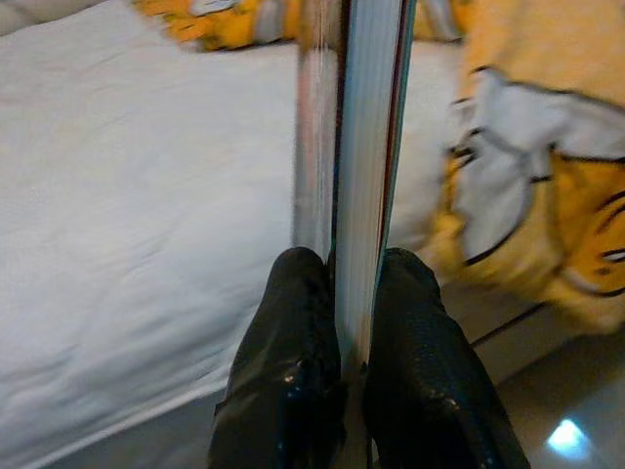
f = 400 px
Q: Camera distance of the surface at (329, 329) (centimetres)? Digits only.
A: 6.5
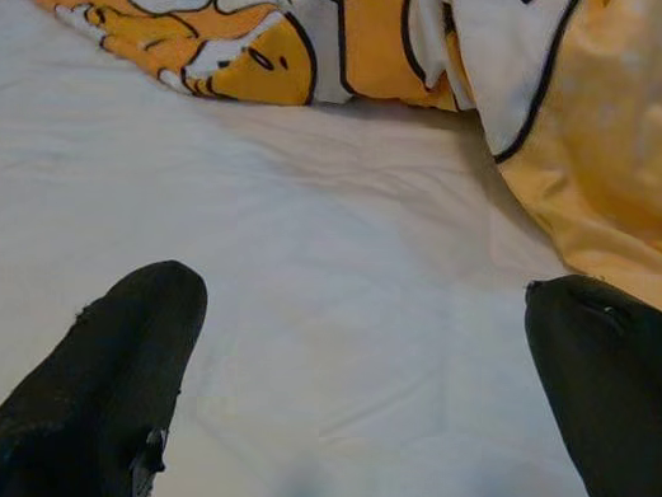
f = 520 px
Q: Camera distance of the surface at (442, 172) (centimetres)? Digits only.
A: 38.6
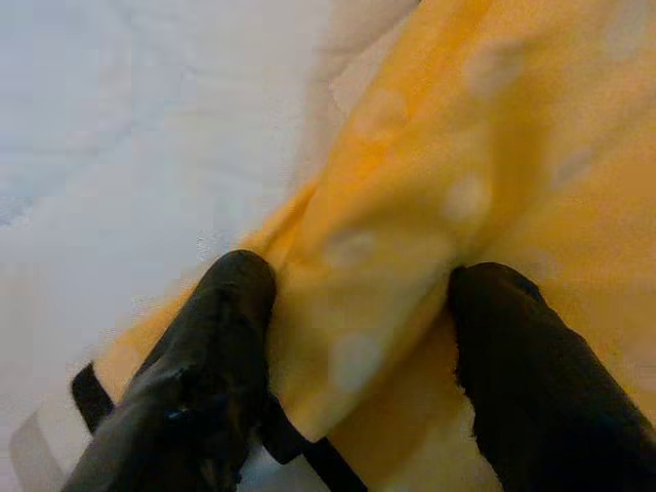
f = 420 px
Q: Camera distance of the surface at (513, 25) (centimetres)? Digits only.
A: 7.4
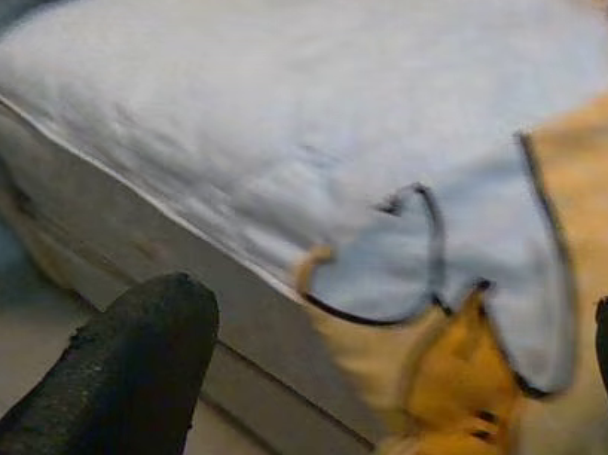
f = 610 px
Q: Camera distance of the surface at (382, 341) (centimetres)? Digits only.
A: 40.3
